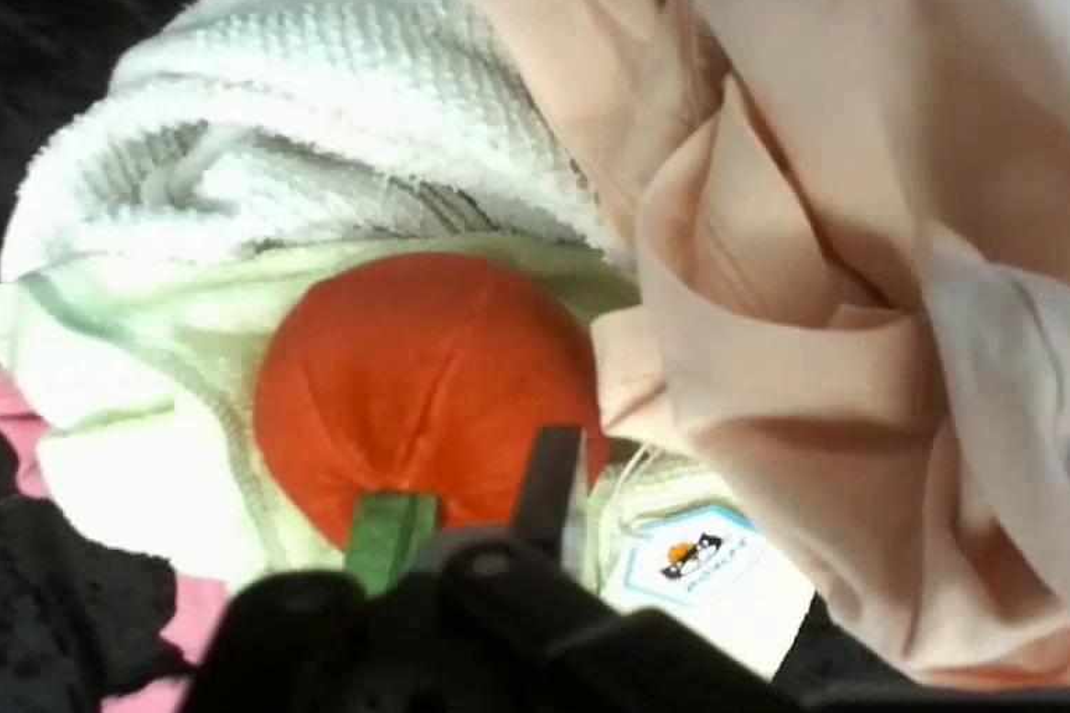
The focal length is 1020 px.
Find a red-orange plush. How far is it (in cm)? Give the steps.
Location: (426, 362)
Edge pixels: (254, 420), (593, 366)
Size in the image = √((593 − 254)² + (420 − 366)²) = 343 px
Actual size ≈ 7.5 cm
Depth = focal length × actual size / size in the image = 1020 × 7.5 / 343 = 22.3 cm
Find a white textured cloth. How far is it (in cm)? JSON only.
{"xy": [321, 101], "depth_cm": 21.3}
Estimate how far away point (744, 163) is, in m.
0.186
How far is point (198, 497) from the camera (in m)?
0.258
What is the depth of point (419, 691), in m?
0.112
